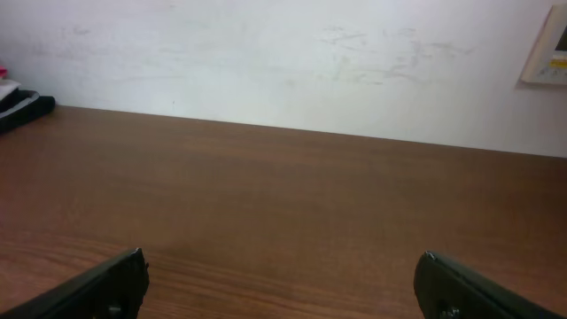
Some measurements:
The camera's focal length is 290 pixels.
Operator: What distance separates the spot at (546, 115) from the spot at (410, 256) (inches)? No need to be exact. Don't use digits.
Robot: Eighteen inches.
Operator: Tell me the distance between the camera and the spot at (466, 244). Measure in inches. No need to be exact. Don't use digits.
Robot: Fourteen inches.
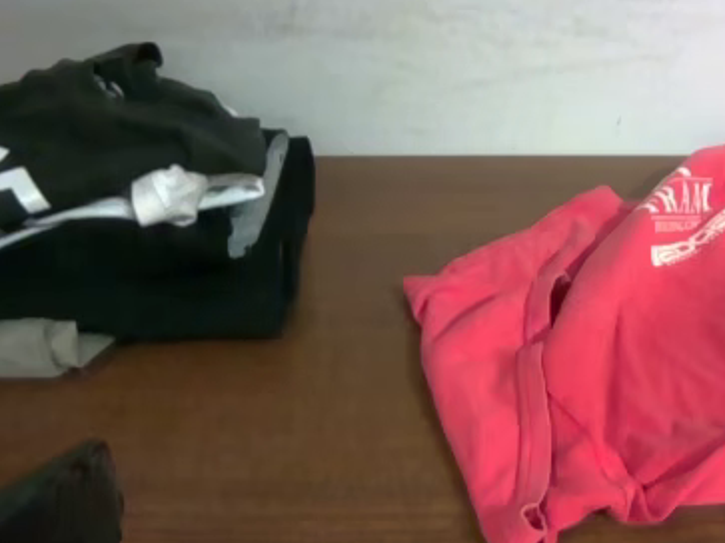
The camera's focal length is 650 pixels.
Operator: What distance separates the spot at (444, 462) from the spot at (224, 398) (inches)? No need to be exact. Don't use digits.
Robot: Five inches.
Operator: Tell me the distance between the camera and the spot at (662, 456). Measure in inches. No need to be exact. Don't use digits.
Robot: Eleven inches.
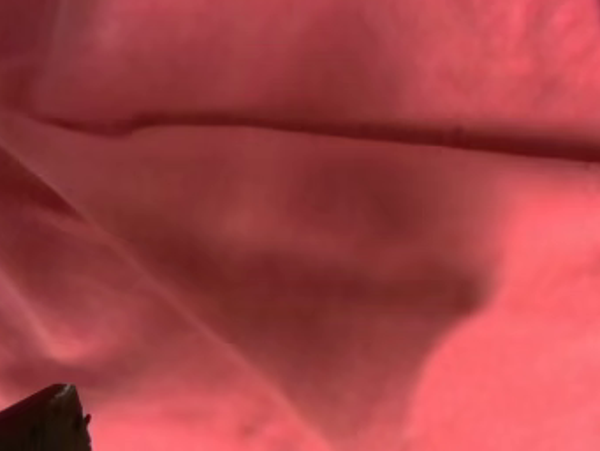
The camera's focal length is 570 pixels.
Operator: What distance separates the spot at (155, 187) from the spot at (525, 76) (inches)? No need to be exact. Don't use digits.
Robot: Four inches.
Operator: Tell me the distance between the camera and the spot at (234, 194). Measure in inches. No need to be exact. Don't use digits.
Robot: Six inches.
